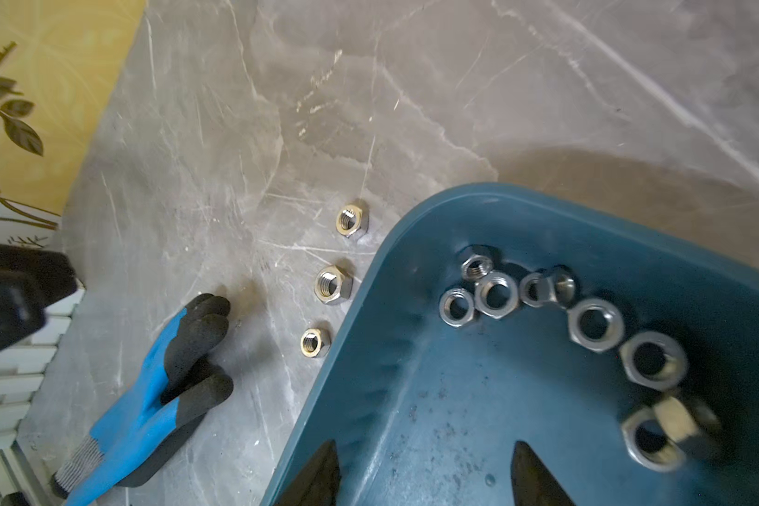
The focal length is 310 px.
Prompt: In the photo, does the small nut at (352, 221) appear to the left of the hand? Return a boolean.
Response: True

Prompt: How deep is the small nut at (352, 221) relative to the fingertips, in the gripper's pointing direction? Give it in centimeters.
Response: 17 cm forward.

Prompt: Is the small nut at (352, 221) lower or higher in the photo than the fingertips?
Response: Higher.

